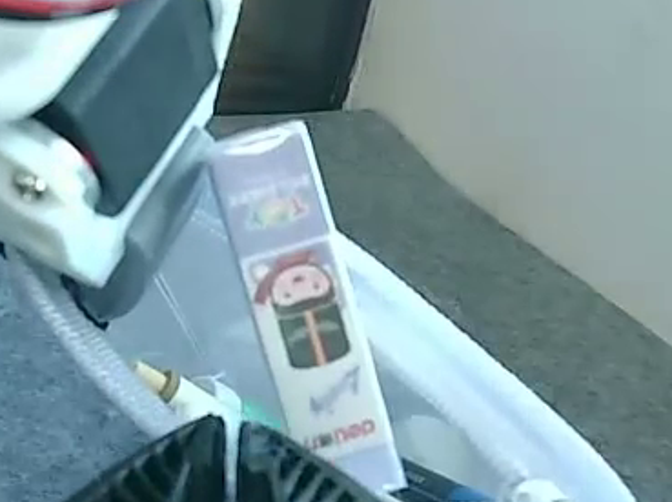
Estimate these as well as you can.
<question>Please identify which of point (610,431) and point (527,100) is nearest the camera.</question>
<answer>point (610,431)</answer>
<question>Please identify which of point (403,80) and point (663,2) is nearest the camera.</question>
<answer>point (663,2)</answer>
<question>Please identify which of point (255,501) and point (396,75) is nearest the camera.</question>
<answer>point (255,501)</answer>
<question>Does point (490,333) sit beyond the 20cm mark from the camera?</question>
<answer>yes</answer>
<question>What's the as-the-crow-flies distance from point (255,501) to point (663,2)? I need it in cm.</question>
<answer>46.5cm</answer>
